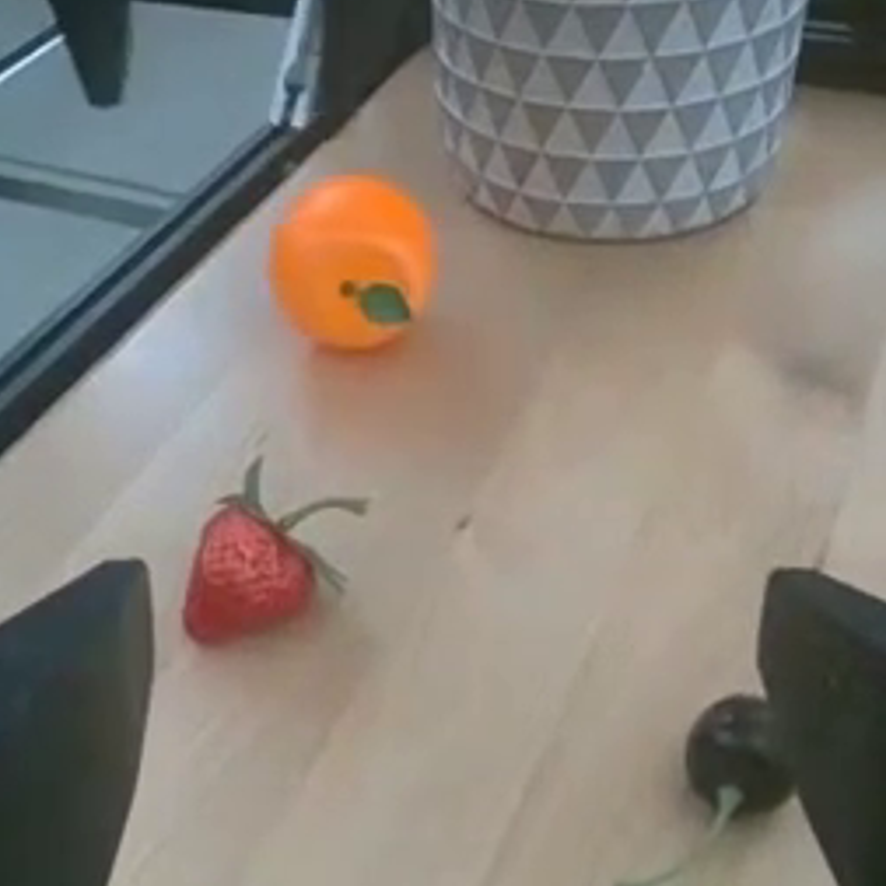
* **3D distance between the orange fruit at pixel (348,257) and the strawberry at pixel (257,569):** 12 centimeters
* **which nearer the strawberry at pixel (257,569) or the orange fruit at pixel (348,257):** the strawberry
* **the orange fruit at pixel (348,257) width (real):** 5 centimeters
